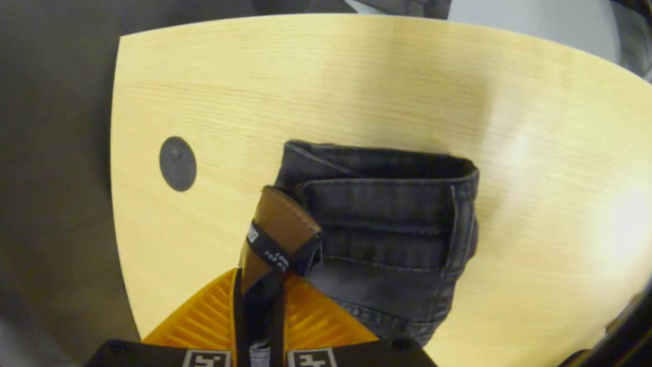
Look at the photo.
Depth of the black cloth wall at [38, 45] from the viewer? 12.9 centimeters
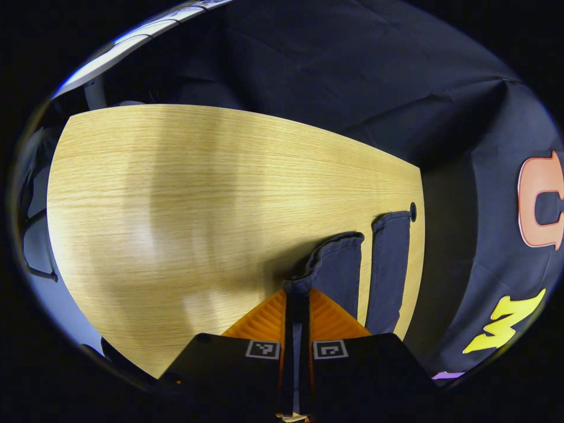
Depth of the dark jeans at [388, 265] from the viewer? 31.4 centimeters
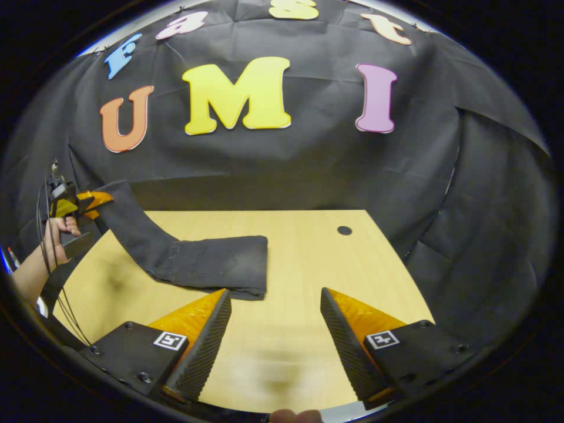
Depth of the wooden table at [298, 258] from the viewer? 52.8 centimeters
